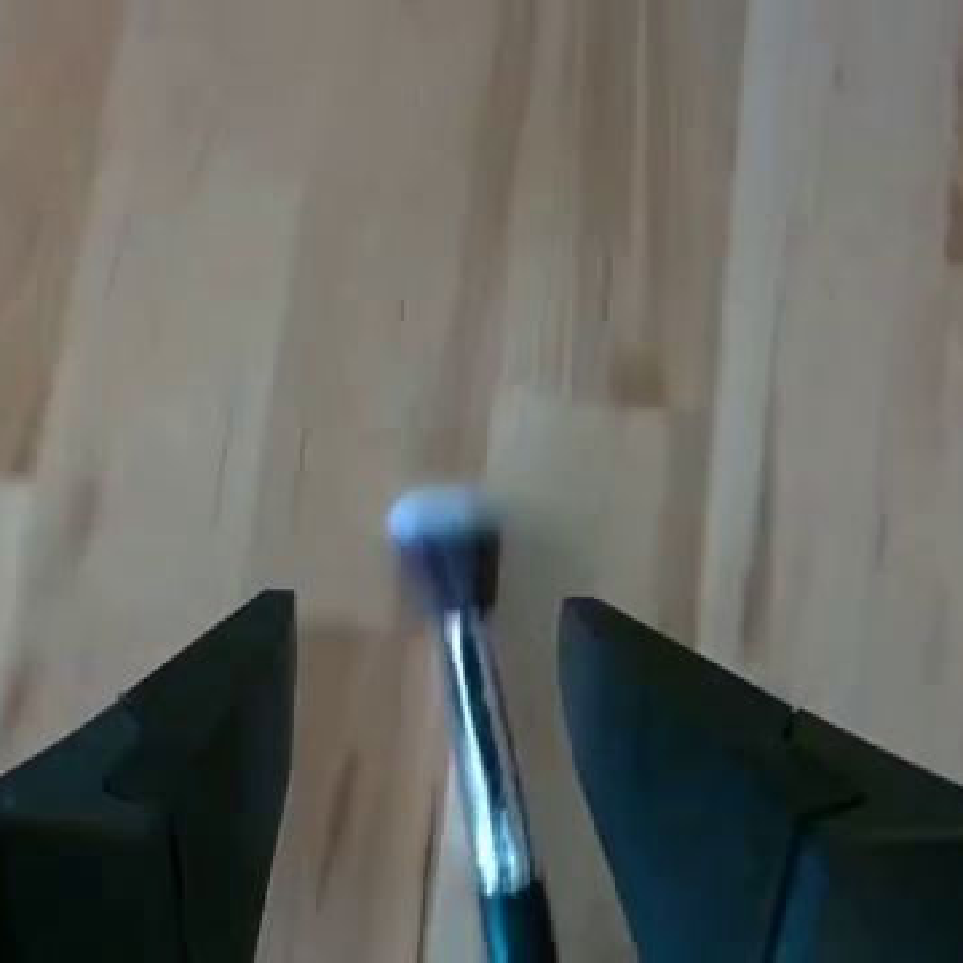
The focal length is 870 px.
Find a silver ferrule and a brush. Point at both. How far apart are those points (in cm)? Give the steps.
Silver ferrule: at (485, 763), depth ≈ 15.5 cm
Brush: at (445, 522), depth ≈ 16.2 cm
Difference across the image ≈ 4.3 cm
Depth difference = 16.2 - 15.5 = 0.7 cm
Straight-line distance = √(difference across the image² + depth difference²) = √(4.3² + 0.7²) = 4.4 cm
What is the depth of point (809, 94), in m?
0.17
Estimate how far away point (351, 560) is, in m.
0.16
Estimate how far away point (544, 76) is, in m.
0.17
